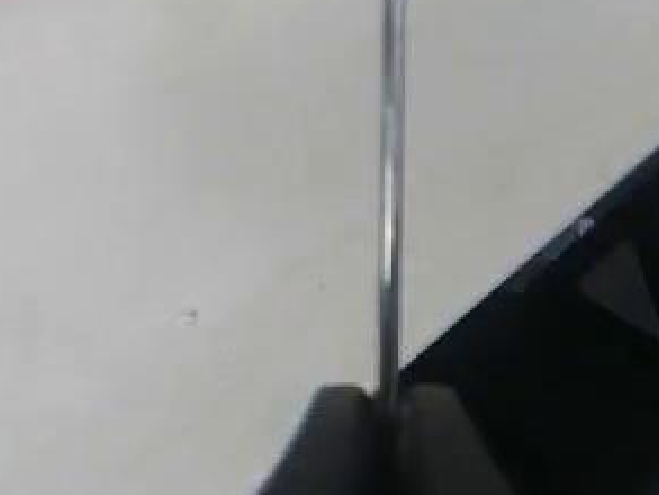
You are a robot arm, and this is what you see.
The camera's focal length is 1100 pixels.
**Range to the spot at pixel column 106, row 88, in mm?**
About 253 millimeters

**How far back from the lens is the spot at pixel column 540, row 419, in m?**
About 0.49 meters

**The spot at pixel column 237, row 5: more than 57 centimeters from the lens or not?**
No

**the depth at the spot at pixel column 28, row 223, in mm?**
About 246 millimeters

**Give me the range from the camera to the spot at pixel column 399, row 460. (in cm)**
About 10 centimeters

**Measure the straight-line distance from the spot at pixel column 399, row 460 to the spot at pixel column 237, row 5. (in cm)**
About 19 centimeters

